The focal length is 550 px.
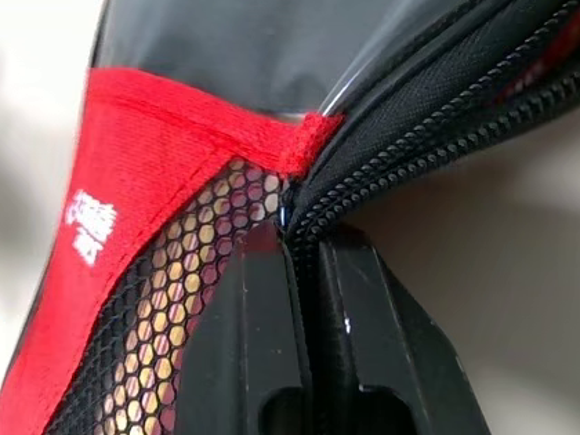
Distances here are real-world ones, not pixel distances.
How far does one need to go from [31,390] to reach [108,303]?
4.3 cm

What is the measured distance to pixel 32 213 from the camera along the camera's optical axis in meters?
0.22

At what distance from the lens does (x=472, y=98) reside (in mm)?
77

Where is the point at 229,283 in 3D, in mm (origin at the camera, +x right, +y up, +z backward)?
(-8, -9, -75)

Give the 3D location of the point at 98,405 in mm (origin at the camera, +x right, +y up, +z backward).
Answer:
(-41, -40, -116)

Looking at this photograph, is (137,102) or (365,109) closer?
(365,109)

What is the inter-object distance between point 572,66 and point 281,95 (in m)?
0.06

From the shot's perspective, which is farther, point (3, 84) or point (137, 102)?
point (3, 84)

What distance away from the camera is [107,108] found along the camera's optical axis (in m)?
0.13

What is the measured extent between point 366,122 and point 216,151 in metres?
0.04

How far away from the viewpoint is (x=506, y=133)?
0.08 metres

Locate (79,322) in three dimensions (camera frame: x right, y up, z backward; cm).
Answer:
(-5.0, -2.5, -12.6)

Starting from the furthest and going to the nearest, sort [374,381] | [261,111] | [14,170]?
[14,170] → [261,111] → [374,381]

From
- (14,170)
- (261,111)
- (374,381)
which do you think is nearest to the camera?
(374,381)

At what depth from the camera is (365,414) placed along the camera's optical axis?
6.4 cm

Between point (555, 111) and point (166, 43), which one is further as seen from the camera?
point (166, 43)

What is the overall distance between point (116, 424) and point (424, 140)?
0.08 metres

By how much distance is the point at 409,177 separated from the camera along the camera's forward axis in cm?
8.3

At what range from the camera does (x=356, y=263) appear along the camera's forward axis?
77mm

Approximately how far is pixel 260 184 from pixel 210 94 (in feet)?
0.10

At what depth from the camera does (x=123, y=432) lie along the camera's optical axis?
0.11 metres

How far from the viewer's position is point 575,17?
0.247ft
